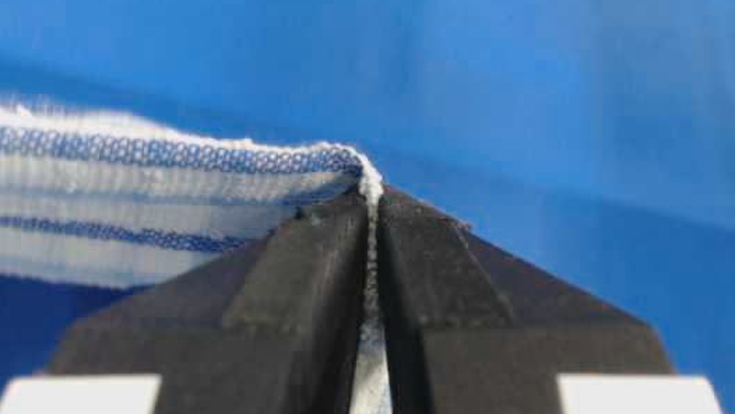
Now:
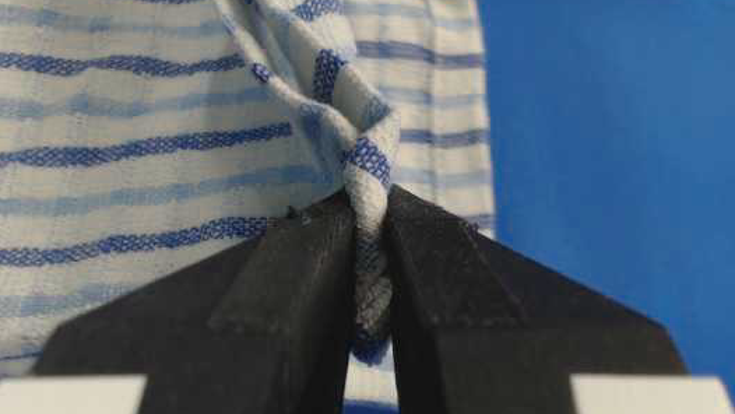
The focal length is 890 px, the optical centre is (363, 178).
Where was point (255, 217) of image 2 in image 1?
out of view
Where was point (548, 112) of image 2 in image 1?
hidden
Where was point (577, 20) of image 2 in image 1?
hidden
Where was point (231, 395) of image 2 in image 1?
on the gripper
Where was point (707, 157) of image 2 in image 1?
hidden
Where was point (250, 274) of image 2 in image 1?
on the gripper
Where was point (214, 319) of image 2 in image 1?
on the gripper
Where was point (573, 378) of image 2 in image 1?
on the gripper
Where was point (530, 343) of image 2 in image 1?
on the gripper
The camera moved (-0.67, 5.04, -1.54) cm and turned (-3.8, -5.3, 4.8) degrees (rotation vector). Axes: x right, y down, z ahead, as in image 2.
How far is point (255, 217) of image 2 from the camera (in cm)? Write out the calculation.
In image 1: out of view, so can't triangulate
Depth ≈ 22.0 cm
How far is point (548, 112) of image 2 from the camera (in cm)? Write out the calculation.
In image 1: hidden, so can't triangulate
Depth ≈ 27.3 cm
